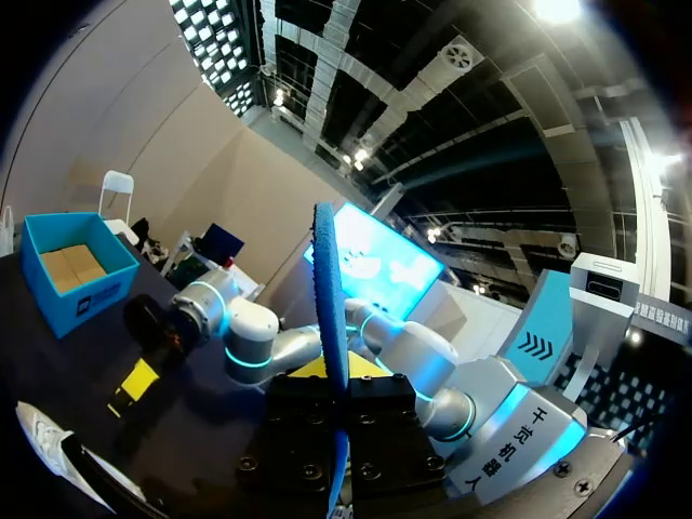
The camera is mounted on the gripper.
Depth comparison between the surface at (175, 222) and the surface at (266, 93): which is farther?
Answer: The surface at (266, 93).
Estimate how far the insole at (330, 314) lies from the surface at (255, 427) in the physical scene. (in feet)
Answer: About 2.3 ft.
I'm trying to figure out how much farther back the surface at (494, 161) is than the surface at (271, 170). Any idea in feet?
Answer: About 5.5 ft.
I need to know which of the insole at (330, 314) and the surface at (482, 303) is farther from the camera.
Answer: The surface at (482, 303).
